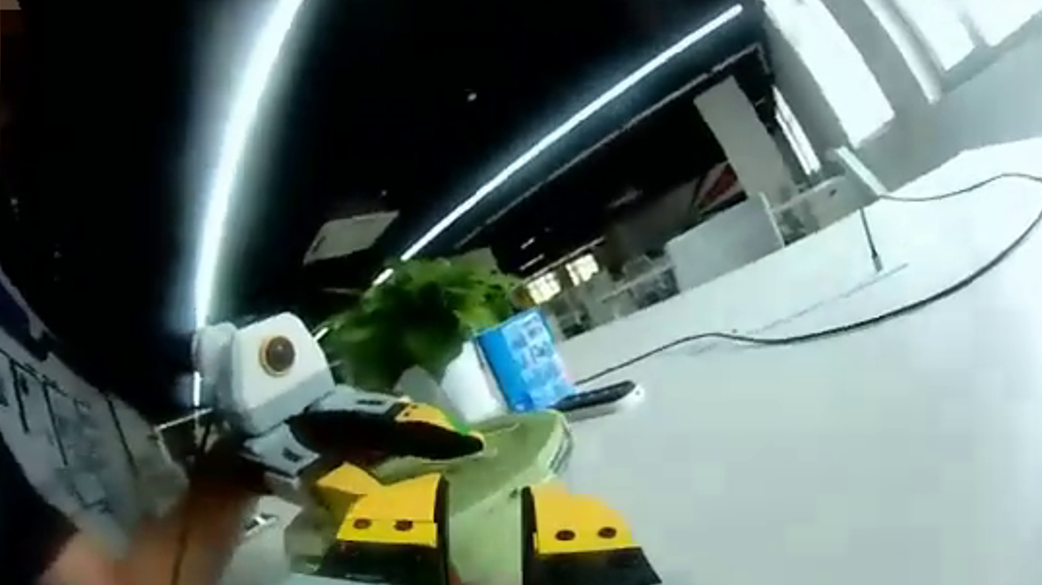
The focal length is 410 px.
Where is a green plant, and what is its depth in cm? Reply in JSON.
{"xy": [413, 320], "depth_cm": 66.1}
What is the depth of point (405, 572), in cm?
6.3
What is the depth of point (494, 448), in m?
0.210
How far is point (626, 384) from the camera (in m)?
0.428
